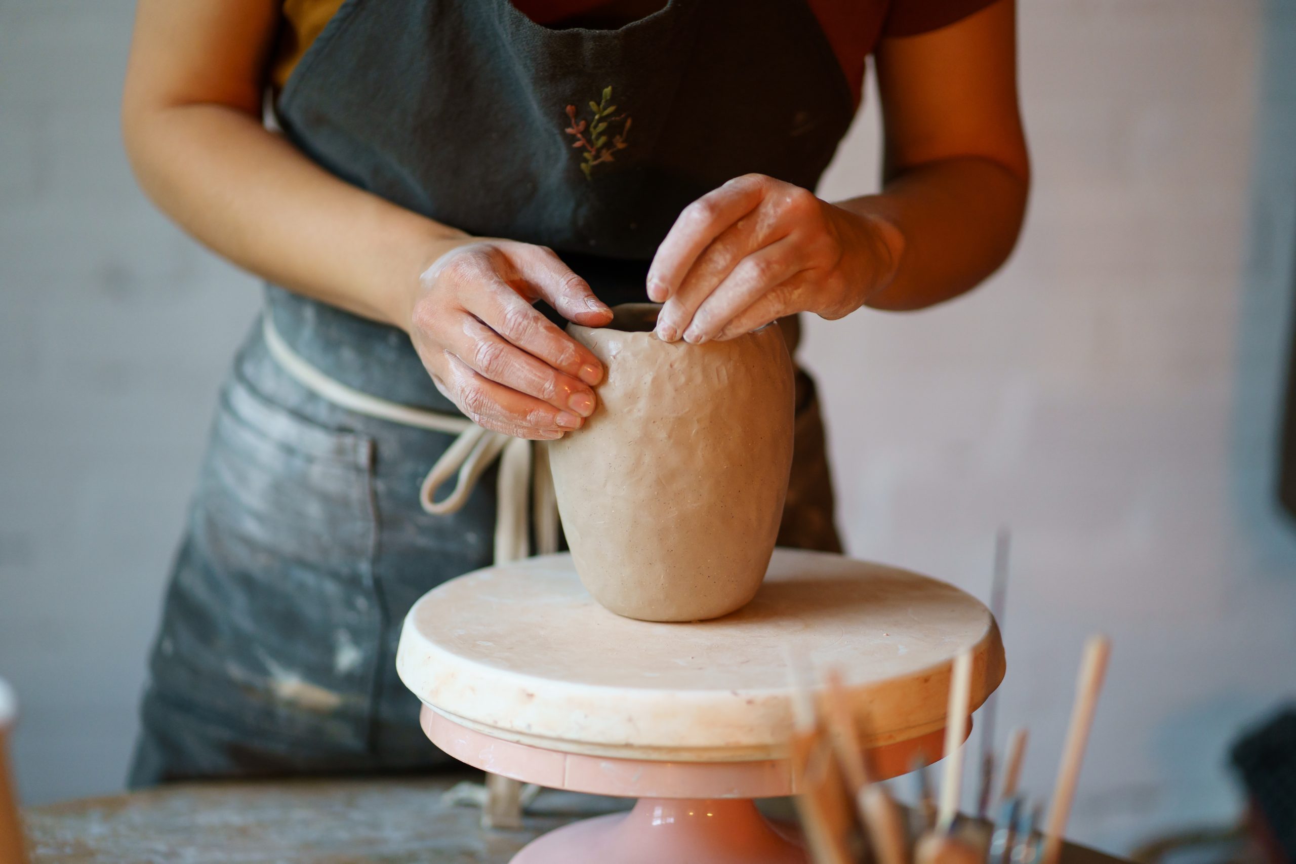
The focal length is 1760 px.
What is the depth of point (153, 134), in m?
1.11
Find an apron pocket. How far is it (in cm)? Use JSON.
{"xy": [278, 582], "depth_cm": 121.5}
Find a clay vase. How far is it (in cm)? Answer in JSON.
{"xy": [677, 469], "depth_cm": 92.7}
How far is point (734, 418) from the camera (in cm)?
93.3
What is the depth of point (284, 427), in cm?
120.2
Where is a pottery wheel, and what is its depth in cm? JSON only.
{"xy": [692, 668], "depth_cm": 87.9}
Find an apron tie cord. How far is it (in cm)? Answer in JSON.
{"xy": [454, 459], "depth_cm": 110.1}
